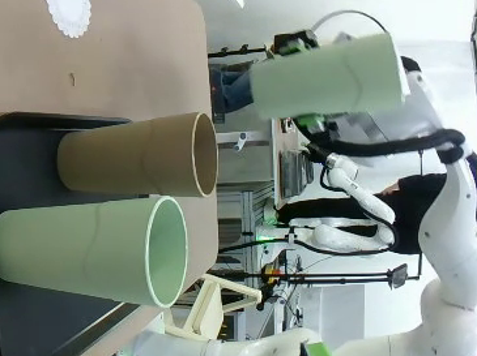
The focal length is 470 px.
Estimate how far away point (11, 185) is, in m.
0.42
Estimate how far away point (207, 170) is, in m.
0.48
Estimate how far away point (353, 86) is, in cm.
46.4
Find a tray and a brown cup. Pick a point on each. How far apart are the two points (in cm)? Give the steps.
Tray: pixel (38, 326), depth ~ 45.7 cm
Brown cup: pixel (164, 154), depth ~ 42.4 cm
Gap in the image plane ~ 21.6 cm
Depth gap = 45.7 - 42.4 = 3.3 cm
Total distance = sqrt(gap in the image plane**2 + depth gap**2) = sqrt(21.6**2 + 3.3**2) = 21.9 cm
